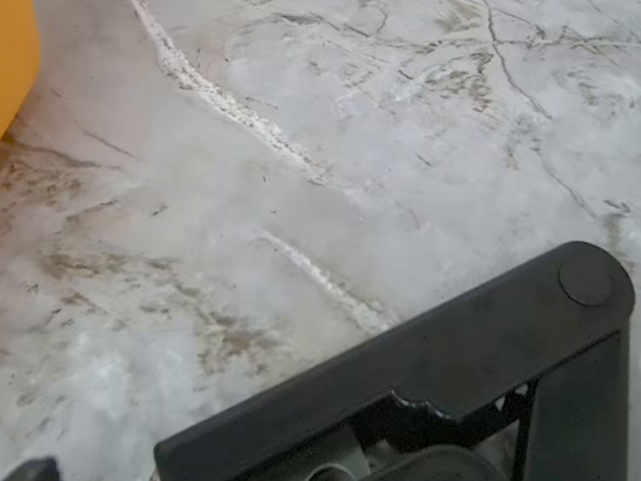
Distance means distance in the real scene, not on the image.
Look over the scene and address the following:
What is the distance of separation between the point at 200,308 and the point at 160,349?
1.7 centimetres

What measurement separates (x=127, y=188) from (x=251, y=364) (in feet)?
0.290

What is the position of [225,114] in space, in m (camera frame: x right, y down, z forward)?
(-0.040, -0.053, 0.288)

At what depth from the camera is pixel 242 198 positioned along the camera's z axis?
10.17 inches

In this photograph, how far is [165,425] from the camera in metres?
0.207

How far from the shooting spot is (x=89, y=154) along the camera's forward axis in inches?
10.81

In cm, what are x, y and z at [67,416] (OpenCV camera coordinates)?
(-7.0, 4.4, 20.9)

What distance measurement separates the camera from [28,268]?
241 millimetres

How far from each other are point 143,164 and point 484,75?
0.519 ft

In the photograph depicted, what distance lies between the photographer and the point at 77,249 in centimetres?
24.5

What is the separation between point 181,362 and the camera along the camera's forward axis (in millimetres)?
218

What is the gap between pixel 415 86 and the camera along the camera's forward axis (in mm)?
299

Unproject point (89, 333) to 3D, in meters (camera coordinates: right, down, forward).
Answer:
(-0.071, 0.024, 0.226)

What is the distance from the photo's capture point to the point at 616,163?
0.268m

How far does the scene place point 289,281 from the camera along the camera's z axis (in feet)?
0.772
